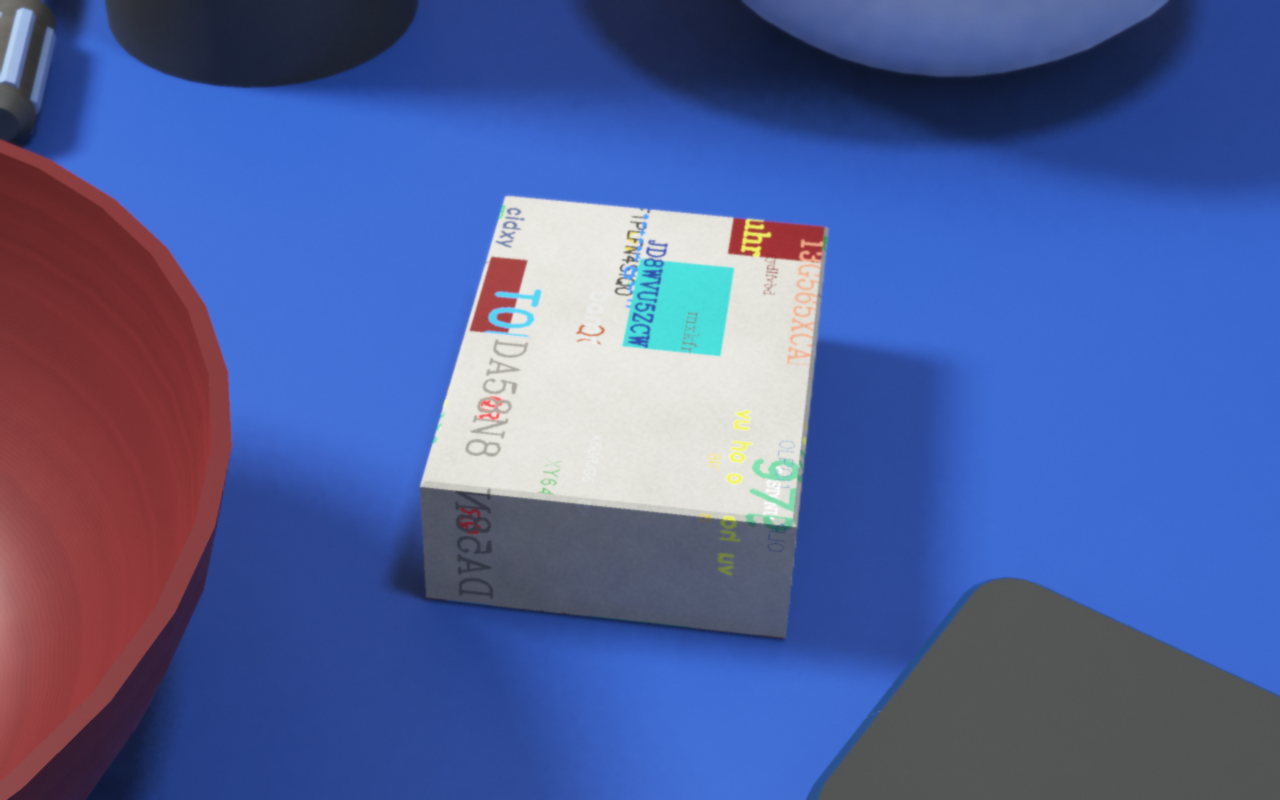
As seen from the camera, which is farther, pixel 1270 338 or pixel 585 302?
pixel 1270 338

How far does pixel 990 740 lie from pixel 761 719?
1.54 inches

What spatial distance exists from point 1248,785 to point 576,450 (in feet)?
0.409

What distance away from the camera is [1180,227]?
48.8 cm

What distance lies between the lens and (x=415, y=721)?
0.377 meters

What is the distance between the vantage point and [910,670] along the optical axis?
1.239ft

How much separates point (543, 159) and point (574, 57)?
0.141ft

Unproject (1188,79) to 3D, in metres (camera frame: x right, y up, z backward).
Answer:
(0.131, 0.077, -0.532)

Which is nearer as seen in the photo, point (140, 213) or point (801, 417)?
point (801, 417)

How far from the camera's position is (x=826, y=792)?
35.7 centimetres

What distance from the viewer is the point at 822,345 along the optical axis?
0.454 metres

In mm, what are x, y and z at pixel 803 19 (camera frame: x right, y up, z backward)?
(37, 85, -498)

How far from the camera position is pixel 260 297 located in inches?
18.17

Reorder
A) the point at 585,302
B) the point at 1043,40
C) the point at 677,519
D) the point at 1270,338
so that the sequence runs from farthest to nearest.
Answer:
1. the point at 1043,40
2. the point at 1270,338
3. the point at 585,302
4. the point at 677,519

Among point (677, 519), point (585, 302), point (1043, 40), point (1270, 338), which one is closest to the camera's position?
point (677, 519)

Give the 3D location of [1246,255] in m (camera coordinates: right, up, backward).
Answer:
(0.131, 0.031, -0.481)

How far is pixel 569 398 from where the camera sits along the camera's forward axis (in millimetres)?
396

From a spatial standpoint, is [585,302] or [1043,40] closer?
[585,302]

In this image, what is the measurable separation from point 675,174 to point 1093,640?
16.3cm

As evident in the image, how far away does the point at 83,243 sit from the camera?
1.254ft

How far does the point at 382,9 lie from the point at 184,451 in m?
0.197

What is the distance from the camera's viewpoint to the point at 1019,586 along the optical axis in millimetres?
393

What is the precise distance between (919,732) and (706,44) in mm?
224
